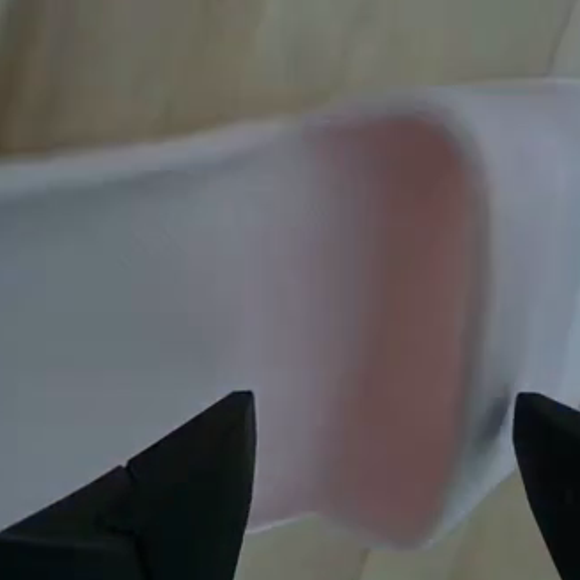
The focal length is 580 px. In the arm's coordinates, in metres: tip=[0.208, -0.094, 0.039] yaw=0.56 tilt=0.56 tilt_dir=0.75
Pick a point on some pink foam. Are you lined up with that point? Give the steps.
Pink foam: pixel (295, 304)
Where the gripper would land: (289, 366)
Gap right in the image ~ 0.003 m
Gap up in the image ~ 0.016 m
Image right, in the arm's axes = (cos(yaw), sin(yaw)) = (cos(0.56), sin(0.56)) = (0.847, 0.531)
Image up, in the arm's axes = (-sin(yaw), cos(yaw)) = (-0.531, 0.847)
Move = gap right * image right + gap up * image up = 0.003 * (0.847, 0.531) + 0.016 * (-0.531, 0.847) = (-0.006, 0.015) m
Goal = tip + move = (0.208, -0.094) + (-0.006, 0.015) = (0.202, -0.079) m
Length of the move = sqrt((-0.006)**2 + 0.015**2) = 0.016 m
Lined up (within 0.02 m)? 0.016 < 0.02, so yes
